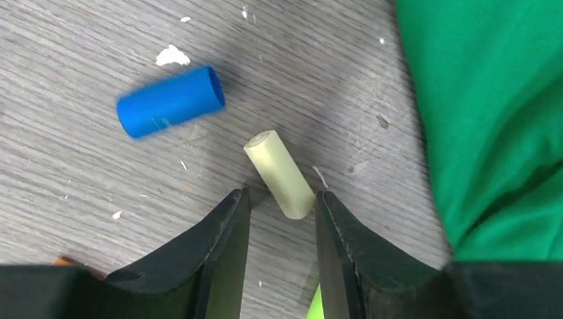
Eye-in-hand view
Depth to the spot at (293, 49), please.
Approximately 13.3 cm
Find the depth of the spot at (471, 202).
Approximately 13.7 cm
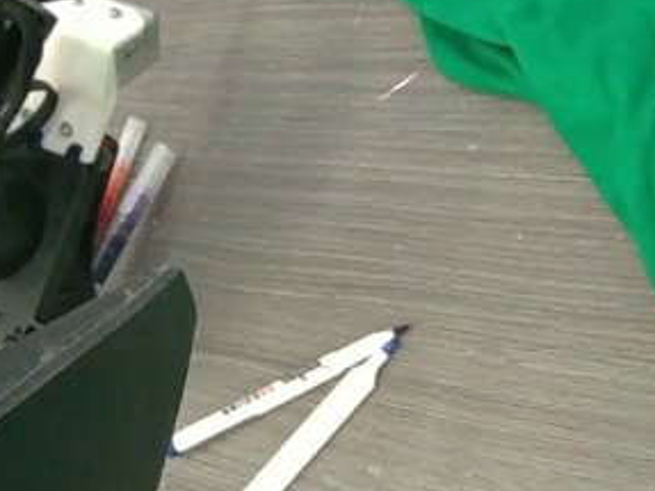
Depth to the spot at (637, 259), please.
Approximately 37.8 cm
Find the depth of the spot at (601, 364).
Approximately 37.2 cm
